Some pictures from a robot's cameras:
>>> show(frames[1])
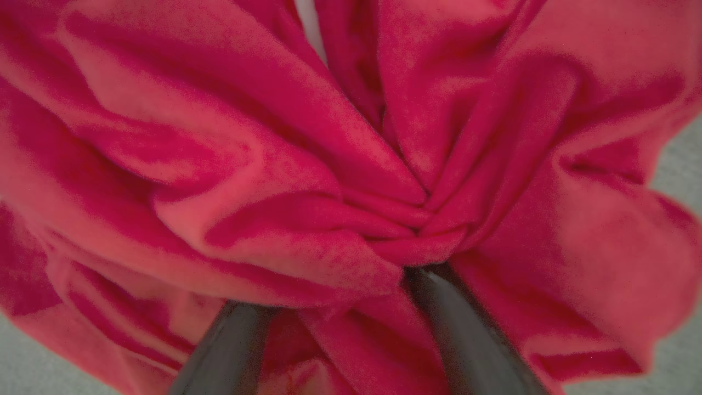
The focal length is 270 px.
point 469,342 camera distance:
6 cm.
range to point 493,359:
6 cm.
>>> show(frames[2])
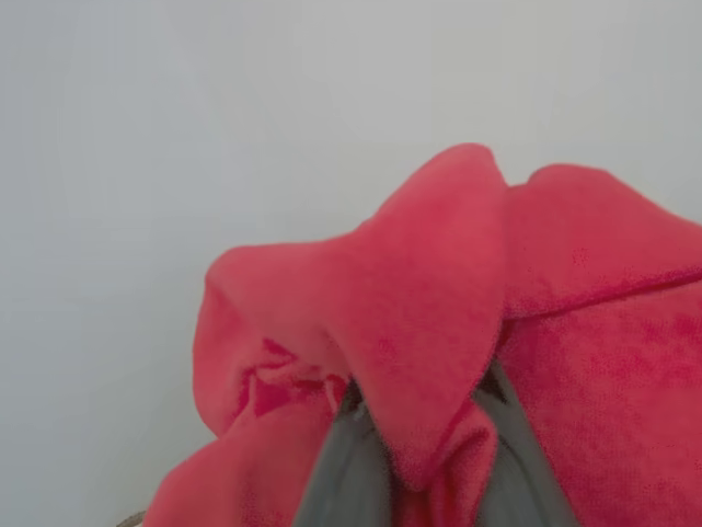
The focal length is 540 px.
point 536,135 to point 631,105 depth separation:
6 cm.
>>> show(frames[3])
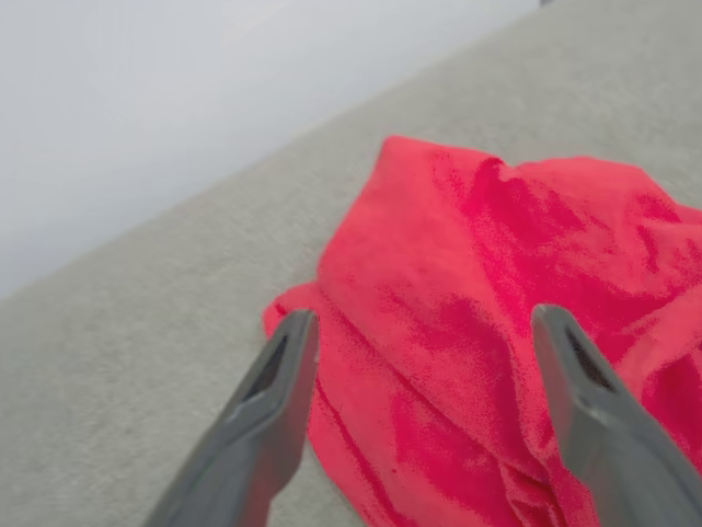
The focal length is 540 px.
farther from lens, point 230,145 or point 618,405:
Point 230,145.
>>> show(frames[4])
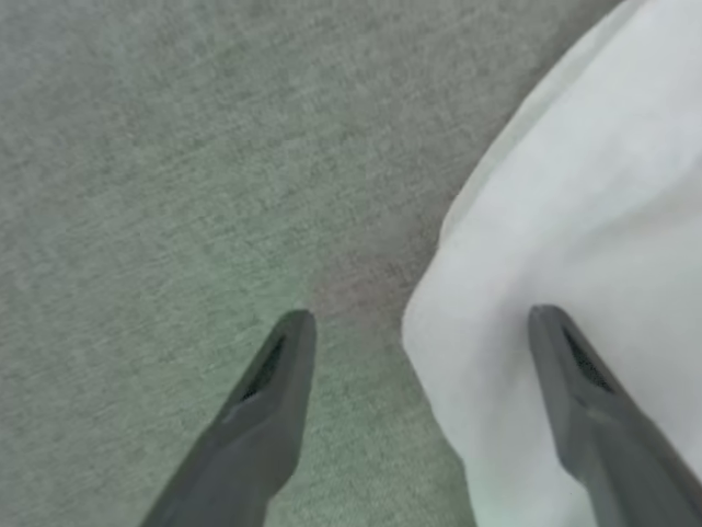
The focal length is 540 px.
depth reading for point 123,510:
15 cm.
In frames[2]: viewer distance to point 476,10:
41 cm.
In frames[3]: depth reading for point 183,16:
43 cm.
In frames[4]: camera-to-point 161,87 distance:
12 cm.
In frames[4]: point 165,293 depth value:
13 cm.
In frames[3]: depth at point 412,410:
23 cm.
